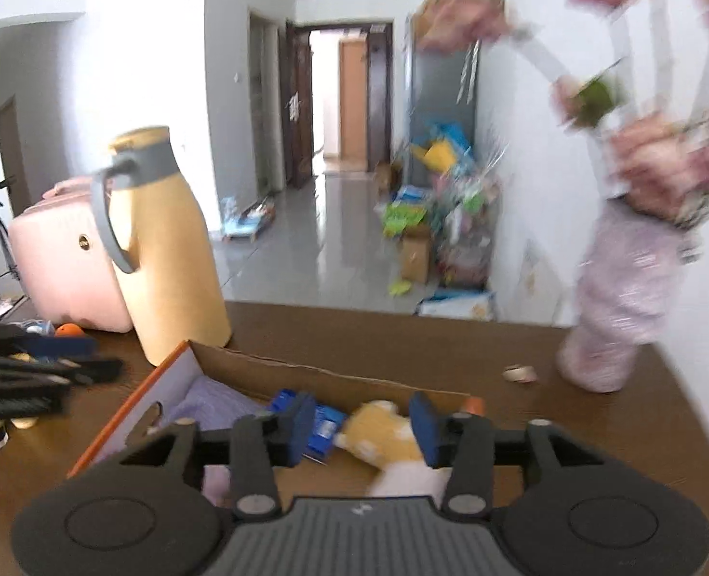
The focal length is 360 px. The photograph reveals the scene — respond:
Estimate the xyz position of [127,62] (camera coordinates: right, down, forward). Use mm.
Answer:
(-1868, -1899, 2075)

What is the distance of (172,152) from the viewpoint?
0.368m

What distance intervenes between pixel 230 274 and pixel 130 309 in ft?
6.740

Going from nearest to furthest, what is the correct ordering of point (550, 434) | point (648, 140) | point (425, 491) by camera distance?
point (550, 434) → point (648, 140) → point (425, 491)

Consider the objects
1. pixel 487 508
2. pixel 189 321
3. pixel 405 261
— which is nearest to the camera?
pixel 487 508

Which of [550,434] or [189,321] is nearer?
[550,434]

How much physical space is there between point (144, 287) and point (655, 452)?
652 mm

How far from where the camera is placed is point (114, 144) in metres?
0.304

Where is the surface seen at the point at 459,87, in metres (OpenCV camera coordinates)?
(0.801, -1.575, 2.406)

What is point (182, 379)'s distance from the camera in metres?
0.371

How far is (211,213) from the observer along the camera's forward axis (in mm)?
2708

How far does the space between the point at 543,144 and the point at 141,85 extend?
2.850 m

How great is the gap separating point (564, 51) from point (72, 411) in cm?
153.3

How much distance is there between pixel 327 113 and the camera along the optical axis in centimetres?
445.8

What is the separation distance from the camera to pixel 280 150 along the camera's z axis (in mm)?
3755

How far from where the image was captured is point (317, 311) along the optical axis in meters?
0.563

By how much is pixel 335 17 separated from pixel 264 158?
6.886 feet

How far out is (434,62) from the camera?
2339 mm

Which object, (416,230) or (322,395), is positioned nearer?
(322,395)

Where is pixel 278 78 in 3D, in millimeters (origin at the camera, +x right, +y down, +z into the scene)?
(-859, -2360, 3480)

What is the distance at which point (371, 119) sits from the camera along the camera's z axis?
4.226 metres

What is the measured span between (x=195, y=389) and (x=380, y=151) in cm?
444.4

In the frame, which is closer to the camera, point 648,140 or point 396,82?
point 648,140
